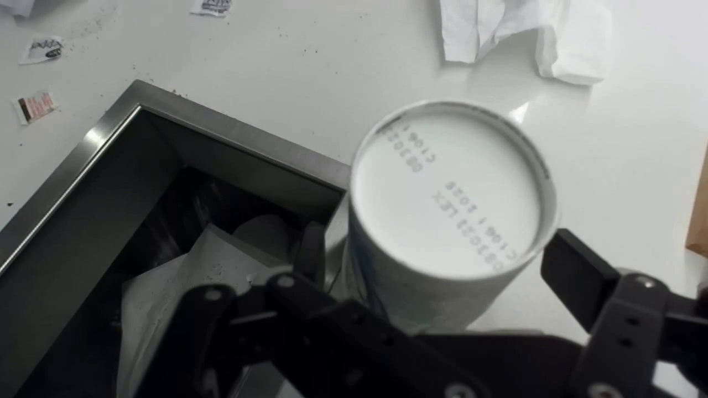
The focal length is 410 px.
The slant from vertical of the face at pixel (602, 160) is 90 degrees.
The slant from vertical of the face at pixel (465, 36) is 69 degrees.
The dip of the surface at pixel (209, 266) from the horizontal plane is 30 degrees.
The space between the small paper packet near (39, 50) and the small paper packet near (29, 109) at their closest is 2.9 centimetres.
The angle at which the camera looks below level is 65 degrees.
